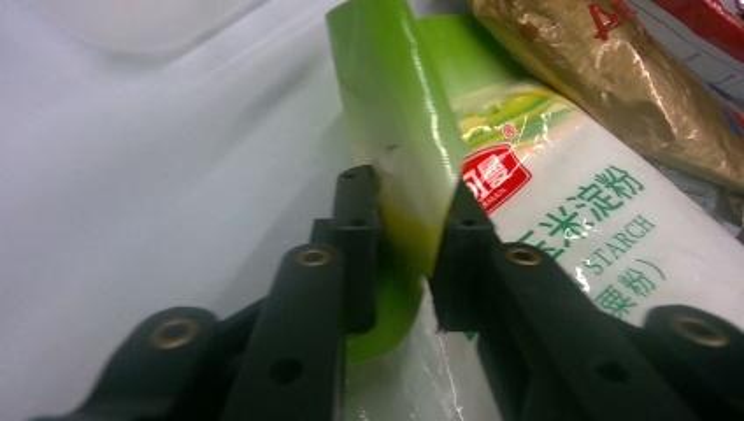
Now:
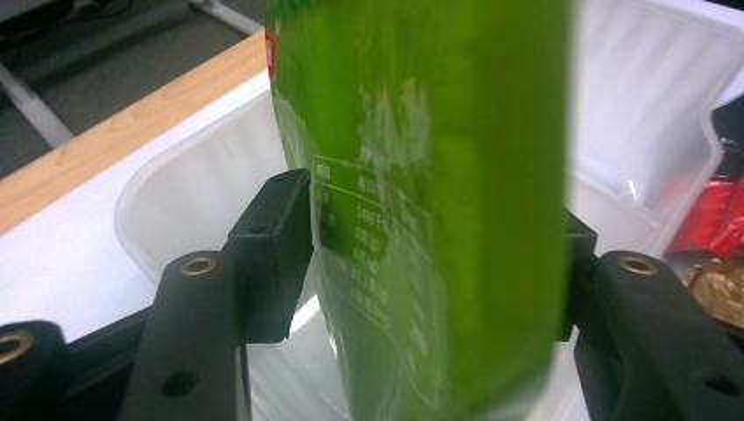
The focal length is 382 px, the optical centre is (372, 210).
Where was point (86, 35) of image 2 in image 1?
out of view
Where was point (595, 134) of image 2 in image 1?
out of view
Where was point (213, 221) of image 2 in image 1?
out of view
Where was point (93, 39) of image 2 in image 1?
out of view
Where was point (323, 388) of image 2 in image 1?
out of view
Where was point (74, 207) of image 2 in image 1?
out of view
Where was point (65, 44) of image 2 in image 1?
out of view
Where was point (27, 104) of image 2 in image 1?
out of view
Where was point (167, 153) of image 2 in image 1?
out of view
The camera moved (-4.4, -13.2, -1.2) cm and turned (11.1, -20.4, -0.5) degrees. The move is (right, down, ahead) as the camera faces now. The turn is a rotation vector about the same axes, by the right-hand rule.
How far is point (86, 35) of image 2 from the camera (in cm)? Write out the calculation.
Match in image 1: out of view, so can't triangulate
Depth by eye ≈ 151.5 cm
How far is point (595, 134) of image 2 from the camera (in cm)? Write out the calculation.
Match in image 1: out of view, so can't triangulate
Depth by eye ≈ 22.5 cm
